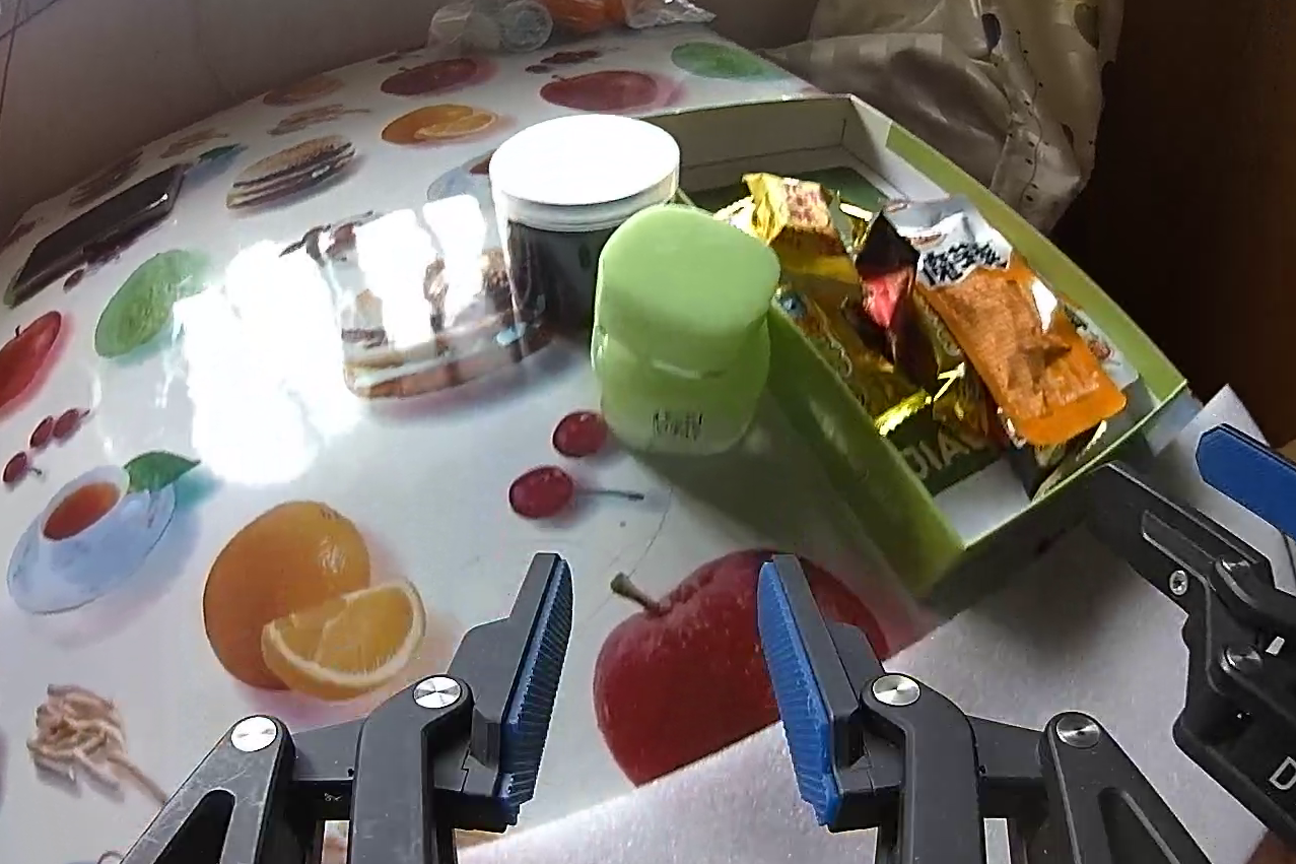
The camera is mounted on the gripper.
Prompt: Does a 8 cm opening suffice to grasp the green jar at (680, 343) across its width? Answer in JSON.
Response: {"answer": true}

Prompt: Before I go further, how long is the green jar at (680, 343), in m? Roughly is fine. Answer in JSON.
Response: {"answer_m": 0.08}

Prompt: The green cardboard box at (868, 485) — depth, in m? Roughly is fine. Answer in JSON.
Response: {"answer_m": 0.18}

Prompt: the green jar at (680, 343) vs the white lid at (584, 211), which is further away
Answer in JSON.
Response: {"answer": "white lid"}

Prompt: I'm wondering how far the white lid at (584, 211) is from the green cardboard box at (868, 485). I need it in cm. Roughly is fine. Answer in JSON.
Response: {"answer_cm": 12}

